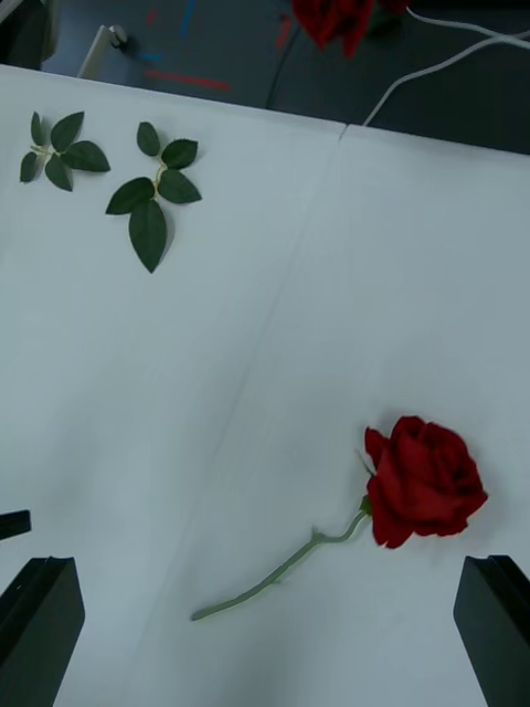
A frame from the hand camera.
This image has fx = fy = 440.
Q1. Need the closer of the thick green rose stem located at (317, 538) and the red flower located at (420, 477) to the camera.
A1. It's the red flower.

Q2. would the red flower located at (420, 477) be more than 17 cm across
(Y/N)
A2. N.

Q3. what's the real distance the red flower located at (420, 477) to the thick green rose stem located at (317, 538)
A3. Straight line: 13.3 cm.

